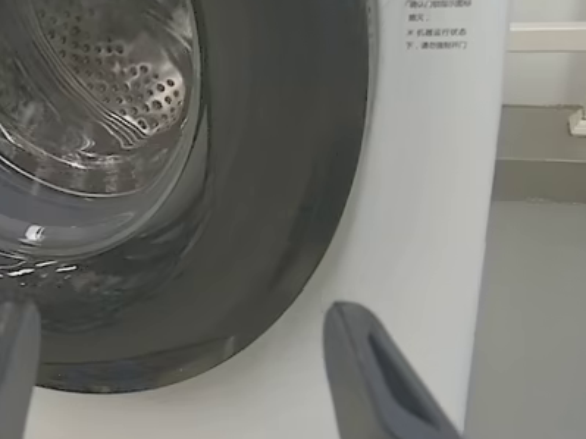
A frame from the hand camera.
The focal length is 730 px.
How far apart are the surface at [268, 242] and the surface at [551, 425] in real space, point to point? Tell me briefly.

Approximately 48.2 cm.

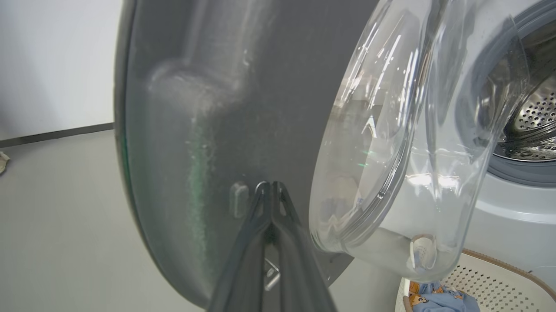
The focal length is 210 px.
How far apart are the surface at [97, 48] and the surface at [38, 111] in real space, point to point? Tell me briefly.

Approximately 46.8 cm.

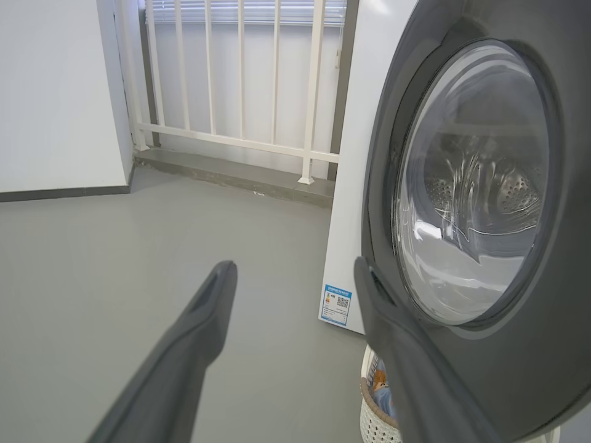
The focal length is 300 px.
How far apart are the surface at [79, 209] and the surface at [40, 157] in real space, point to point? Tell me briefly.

Approximately 24.7 cm.

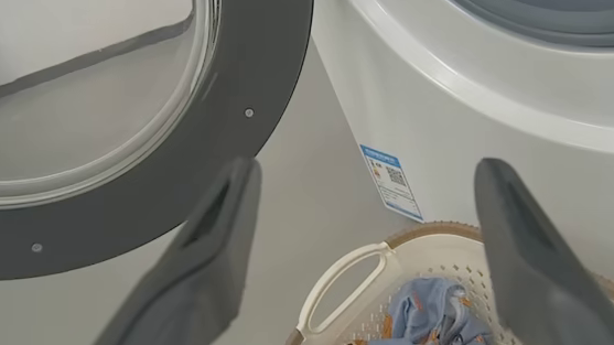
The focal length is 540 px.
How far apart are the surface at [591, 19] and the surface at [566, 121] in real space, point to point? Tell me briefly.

Approximately 8.9 cm.

